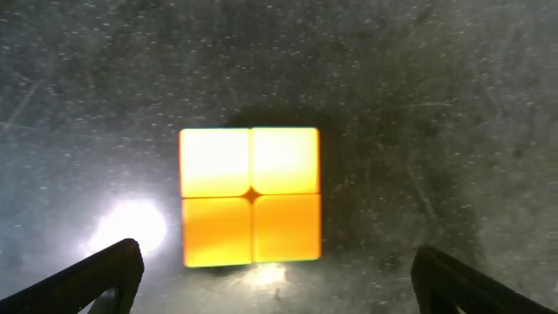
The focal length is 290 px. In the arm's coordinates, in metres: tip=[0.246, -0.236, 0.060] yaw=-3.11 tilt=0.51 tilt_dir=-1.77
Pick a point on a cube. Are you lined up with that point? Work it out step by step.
Cube: at (250, 195)
Going straight down, the gripper lands at: (276, 242)
Gap right in the image: about -0.009 m
Gap up in the image: about 0.017 m
Image right, in the arm's axes = (cos(yaw), sin(yaw)) = (cos(-3.11), sin(-3.11)) = (-1.000, -0.032)
Image up, in the arm's axes = (-sin(yaw), cos(yaw)) = (0.032, -1.000)
Move = gap right * image right + gap up * image up = -0.009 * (-1.000, -0.032) + 0.017 * (0.032, -1.000) = (0.010, -0.017) m
Target = tip + move = (0.246, -0.236) + (0.010, -0.017) = (0.256, -0.253) m
Length of the move = sqrt(0.010^2 + (-0.017)^2) = 0.01972 m
Lined up (within 0.02 m)? 0.01972 < 0.02, so yes
